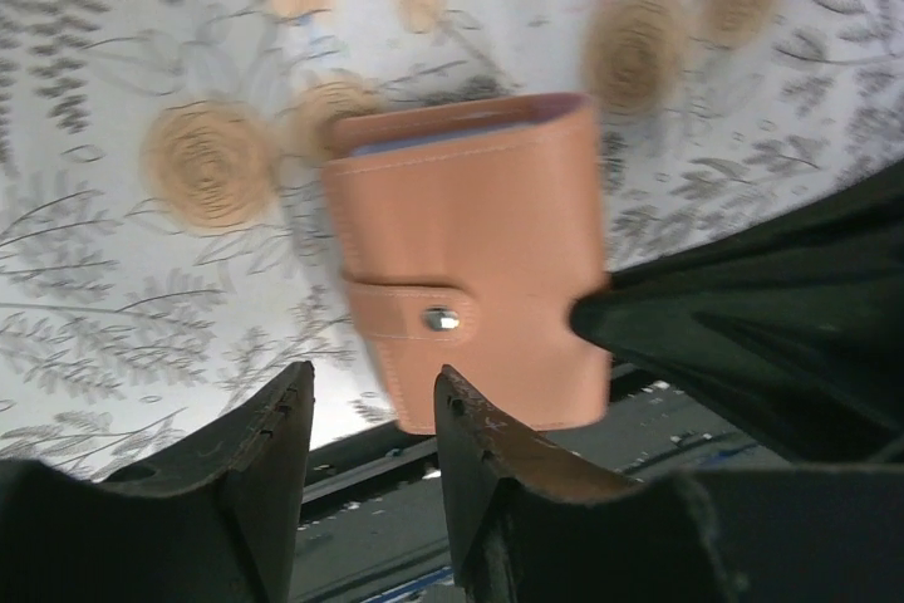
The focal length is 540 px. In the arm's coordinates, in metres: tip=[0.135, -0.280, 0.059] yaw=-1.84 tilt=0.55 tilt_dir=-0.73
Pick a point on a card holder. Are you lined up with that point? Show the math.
Card holder: pixel (467, 214)
Going straight down, the gripper lands at: (337, 310)
Gap right in the image ≈ 0.028 m
Gap up in the image ≈ 0.042 m
Image right, in the arm's axes = (cos(yaw), sin(yaw)) = (cos(-1.84), sin(-1.84)) = (-0.266, -0.964)
Image up, in the arm's axes = (-sin(yaw), cos(yaw)) = (0.964, -0.266)
Move = gap right × image right + gap up × image up = 0.028 × (-0.266, -0.964) + 0.042 × (0.964, -0.266) = (0.033, -0.038) m
New position = tip + move = (0.135, -0.280) + (0.033, -0.038) = (0.168, -0.318) m
Length of the move = √(0.033² + (-0.038)²) = 0.050 m
Lined up (within 0.02 m)? 0.050 ≥ 0.02, so no
